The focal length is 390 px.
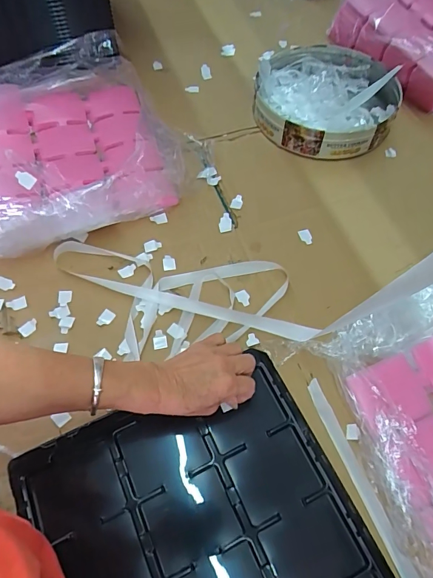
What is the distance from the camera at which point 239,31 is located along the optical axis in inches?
40.80

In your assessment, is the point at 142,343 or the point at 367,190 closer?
the point at 142,343

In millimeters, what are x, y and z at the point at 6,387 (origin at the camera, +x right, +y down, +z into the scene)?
(-174, 81, 327)

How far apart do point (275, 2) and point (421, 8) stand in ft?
1.16

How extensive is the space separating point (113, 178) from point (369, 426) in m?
0.47

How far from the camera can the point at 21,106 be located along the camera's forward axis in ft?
2.36

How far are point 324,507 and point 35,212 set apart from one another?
1.675 feet

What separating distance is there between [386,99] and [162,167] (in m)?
0.49

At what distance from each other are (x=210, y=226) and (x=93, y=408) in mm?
354

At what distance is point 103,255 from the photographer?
0.60m

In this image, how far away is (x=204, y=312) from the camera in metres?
0.54

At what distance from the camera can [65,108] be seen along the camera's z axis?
29.40 inches

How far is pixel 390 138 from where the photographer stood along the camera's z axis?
75.8 centimetres

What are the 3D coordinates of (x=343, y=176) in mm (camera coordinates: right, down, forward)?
(230, -204, 714)

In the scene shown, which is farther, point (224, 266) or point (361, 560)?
point (224, 266)

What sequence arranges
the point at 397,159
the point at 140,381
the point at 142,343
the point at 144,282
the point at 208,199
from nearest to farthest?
the point at 140,381 → the point at 142,343 → the point at 144,282 → the point at 208,199 → the point at 397,159

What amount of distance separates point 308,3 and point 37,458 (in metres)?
1.17

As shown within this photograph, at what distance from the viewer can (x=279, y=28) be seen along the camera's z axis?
3.400ft

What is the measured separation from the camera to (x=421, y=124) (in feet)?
2.62

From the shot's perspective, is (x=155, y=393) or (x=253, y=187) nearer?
(x=155, y=393)

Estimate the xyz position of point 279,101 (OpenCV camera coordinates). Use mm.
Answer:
(125, -374, 787)

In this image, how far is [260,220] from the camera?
652 millimetres

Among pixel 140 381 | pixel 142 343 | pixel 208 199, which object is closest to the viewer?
pixel 140 381
